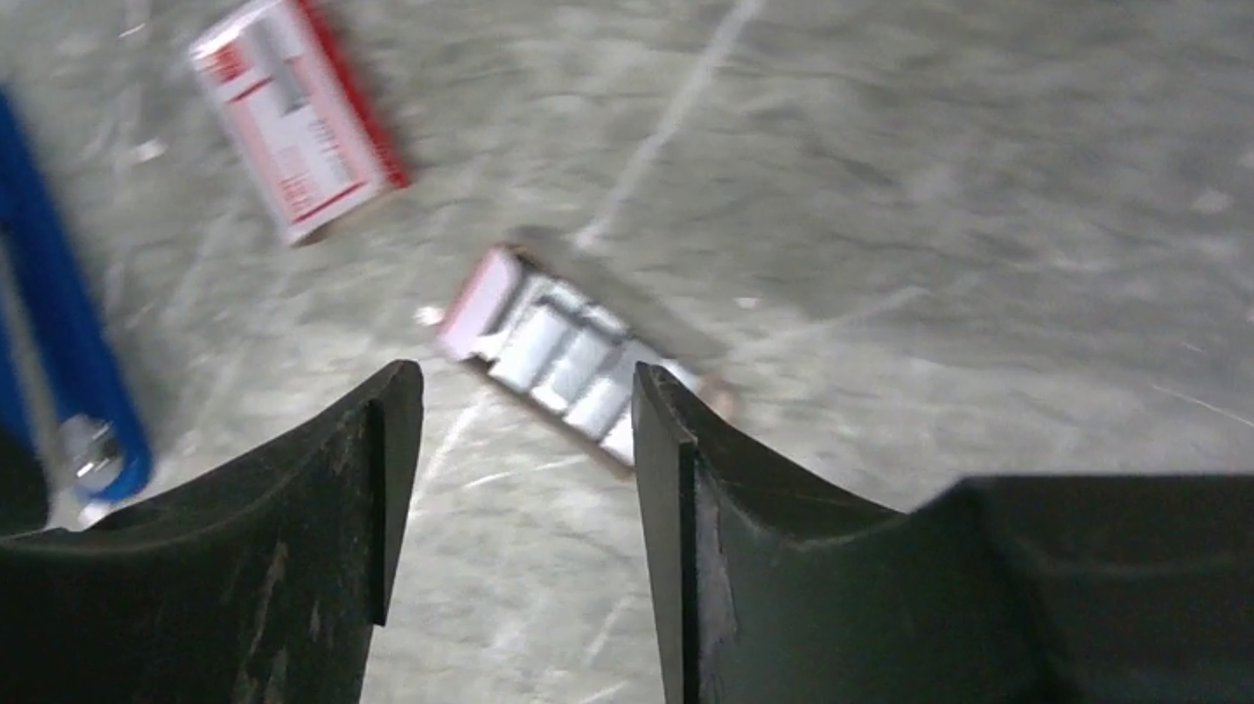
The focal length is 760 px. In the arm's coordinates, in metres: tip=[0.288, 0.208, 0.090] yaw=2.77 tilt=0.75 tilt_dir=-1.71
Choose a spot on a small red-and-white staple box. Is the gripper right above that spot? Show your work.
Small red-and-white staple box: at (271, 63)
Spot straight below the gripper: (595, 309)
Gap right in the picture: about -0.094 m
Gap up in the picture: about 0.073 m
Picture right, in the arm's axes = (cos(yaw), sin(yaw)) = (cos(2.77), sin(2.77)) = (-0.932, 0.363)
Picture up, in the arm's axes = (-sin(yaw), cos(yaw)) = (-0.363, -0.932)
Move = gap right * picture right + gap up * picture up = -0.094 * (-0.932, 0.363) + 0.073 * (-0.363, -0.932) = (0.061, -0.102) m
Target = tip + move = (0.288, 0.208) + (0.061, -0.102) = (0.349, 0.106) m
Length of the move = sqrt(0.061^2 + (-0.102)^2) = 0.119 m
Lined up (within 0.02 m)? 0.119 >= 0.02, so no
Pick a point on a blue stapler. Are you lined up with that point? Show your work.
Blue stapler: at (14, 410)
Spot straight below the gripper: (595, 309)
Gap right in the picture: about -0.176 m
Gap up in the picture: about -0.032 m
Picture right, in the arm's axes = (cos(yaw), sin(yaw)) = (cos(2.77), sin(2.77)) = (-0.932, 0.363)
Picture up, in the arm's axes = (-sin(yaw), cos(yaw)) = (-0.363, -0.932)
Move = gap right * picture right + gap up * picture up = -0.176 * (-0.932, 0.363) + (-0.032) * (-0.363, -0.932) = (0.176, -0.034) m
Target = tip + move = (0.288, 0.208) + (0.176, -0.034) = (0.464, 0.174) m
Length of the move = sqrt(0.176^2 + (-0.034)^2) = 0.179 m
Lined up (within 0.02 m)? 0.179 >= 0.02, so no
